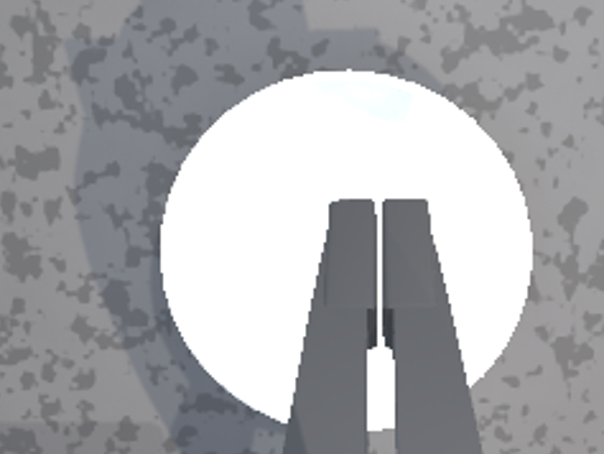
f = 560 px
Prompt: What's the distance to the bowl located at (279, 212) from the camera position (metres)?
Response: 0.226 metres

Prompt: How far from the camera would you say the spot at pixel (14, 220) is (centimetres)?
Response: 24.3 centimetres

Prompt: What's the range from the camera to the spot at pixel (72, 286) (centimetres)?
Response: 24.6 centimetres

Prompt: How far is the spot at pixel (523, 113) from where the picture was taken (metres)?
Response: 0.211 metres

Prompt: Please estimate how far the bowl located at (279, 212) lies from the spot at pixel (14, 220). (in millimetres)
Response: 110 millimetres

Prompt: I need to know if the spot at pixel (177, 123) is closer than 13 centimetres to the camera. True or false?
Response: false

